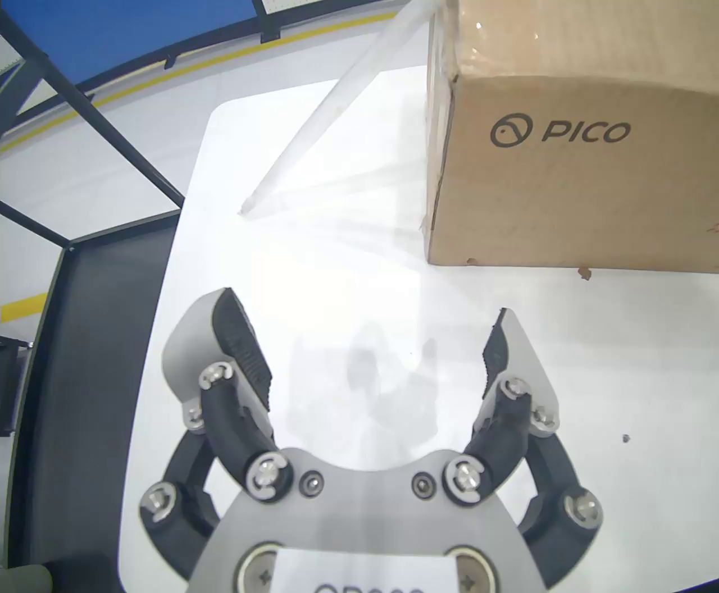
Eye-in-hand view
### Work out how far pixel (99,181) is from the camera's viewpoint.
1314 mm

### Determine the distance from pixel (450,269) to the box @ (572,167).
126 mm

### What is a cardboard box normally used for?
It is used for storing, protecting or shipping things.

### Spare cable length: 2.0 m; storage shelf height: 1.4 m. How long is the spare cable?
2.0 m

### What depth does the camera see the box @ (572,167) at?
136 mm

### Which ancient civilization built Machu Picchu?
The Inca

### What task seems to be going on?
Possibly handling or opening a package

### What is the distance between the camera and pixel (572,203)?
160 mm

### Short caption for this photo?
Robot gripper over a white table

